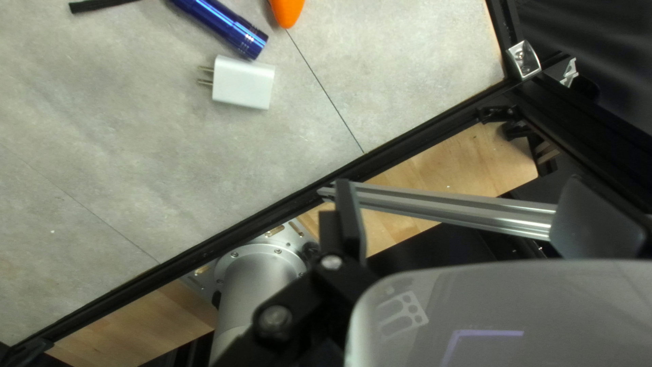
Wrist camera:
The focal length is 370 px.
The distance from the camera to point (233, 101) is 335 mm.
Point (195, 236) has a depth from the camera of 454 mm.
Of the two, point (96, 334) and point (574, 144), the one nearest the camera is point (574, 144).
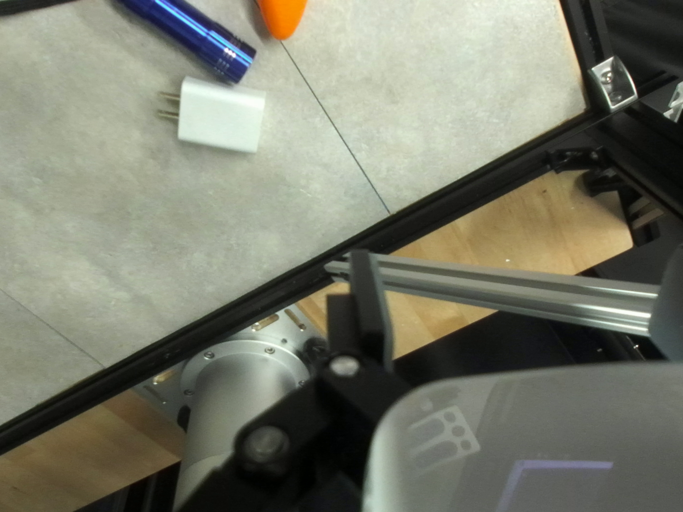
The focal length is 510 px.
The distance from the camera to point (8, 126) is 341 mm.
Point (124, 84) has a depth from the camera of 333 mm.
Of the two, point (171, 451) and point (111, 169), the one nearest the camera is point (111, 169).
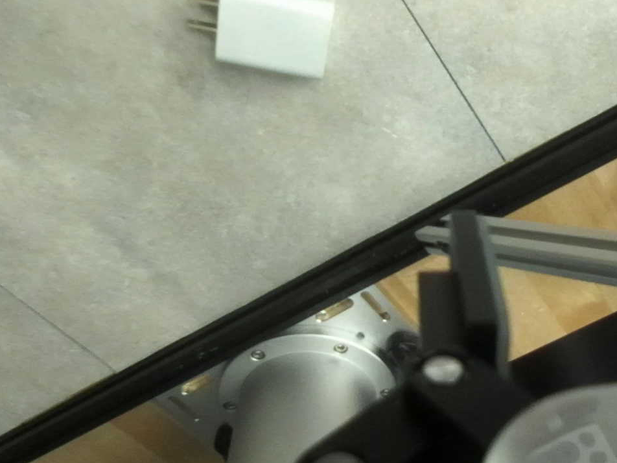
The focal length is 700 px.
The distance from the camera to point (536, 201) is 403 mm.
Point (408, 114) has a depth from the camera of 379 mm.
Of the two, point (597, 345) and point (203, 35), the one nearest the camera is point (203, 35).
